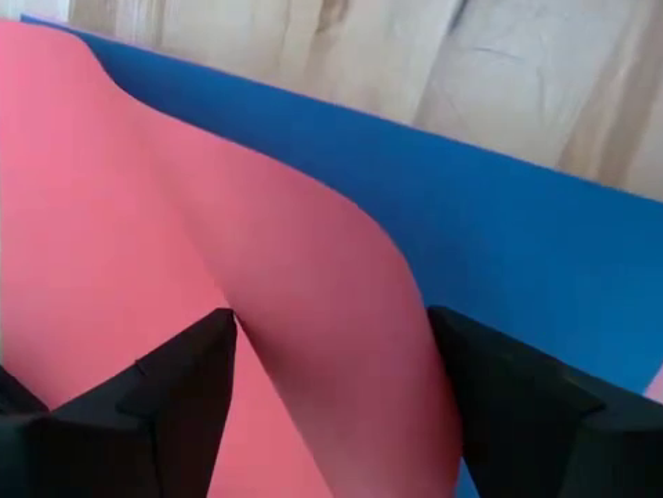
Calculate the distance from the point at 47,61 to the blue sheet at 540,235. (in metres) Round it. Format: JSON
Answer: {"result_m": 0.23}
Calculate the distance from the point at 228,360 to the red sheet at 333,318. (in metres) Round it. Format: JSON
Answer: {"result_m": 0.03}
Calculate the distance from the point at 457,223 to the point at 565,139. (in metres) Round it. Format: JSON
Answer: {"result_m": 0.04}
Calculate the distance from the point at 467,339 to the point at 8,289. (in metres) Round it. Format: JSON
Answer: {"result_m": 0.29}
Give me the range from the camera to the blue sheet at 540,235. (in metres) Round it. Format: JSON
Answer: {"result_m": 0.14}
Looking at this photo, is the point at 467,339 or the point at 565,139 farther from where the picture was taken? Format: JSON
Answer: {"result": "point at 565,139"}
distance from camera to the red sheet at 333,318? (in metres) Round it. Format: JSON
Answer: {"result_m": 0.11}
